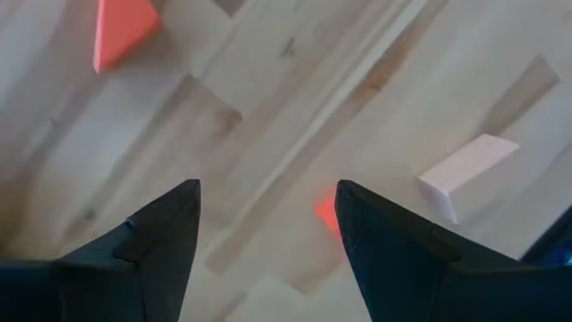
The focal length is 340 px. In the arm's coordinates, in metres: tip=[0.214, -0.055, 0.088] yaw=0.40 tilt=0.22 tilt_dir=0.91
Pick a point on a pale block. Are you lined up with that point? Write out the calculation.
Pale block: at (464, 173)
Going straight down, the gripper lands at: (229, 131)
Error right in the image ≈ 0.155 m
Error up in the image ≈ -0.032 m
Image right, in the arm's axes = (cos(yaw), sin(yaw)) = (cos(0.40), sin(0.40)) = (0.921, 0.389)
Image up, in the arm's axes = (-sin(yaw), cos(yaw)) = (-0.389, 0.921)
Move = error right × image right + error up × image up = 0.155 × (0.921, 0.389) + (-0.032) × (-0.389, 0.921) = (0.155, 0.031) m
New position = tip + move = (0.214, -0.055) + (0.155, 0.031) = (0.369, -0.024) m
Length of the move = √(0.155² + 0.031²) = 0.158 m
Lined up (within 0.02 m)? 0.158 ≥ 0.02, so no
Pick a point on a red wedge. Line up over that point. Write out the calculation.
Red wedge: at (122, 11)
Going straight down, the gripper lands at: (229, 131)
Error right in the image ≈ -0.054 m
Error up in the image ≈ 0.065 m
Image right, in the arm's axes = (cos(yaw), sin(yaw)) = (cos(0.40), sin(0.40)) = (0.921, 0.389)
Image up, in the arm's axes = (-sin(yaw), cos(yaw)) = (-0.389, 0.921)
Move = error right × image right + error up × image up = -0.054 × (0.921, 0.389) + 0.065 × (-0.389, 0.921) = (-0.075, 0.039) m
New position = tip + move = (0.214, -0.055) + (-0.075, 0.039) = (0.139, -0.016) m
Length of the move = √((-0.075)² + 0.039²) = 0.085 m
Lined up before the move (within 0.02 m)? 0.085 ≥ 0.02, so no
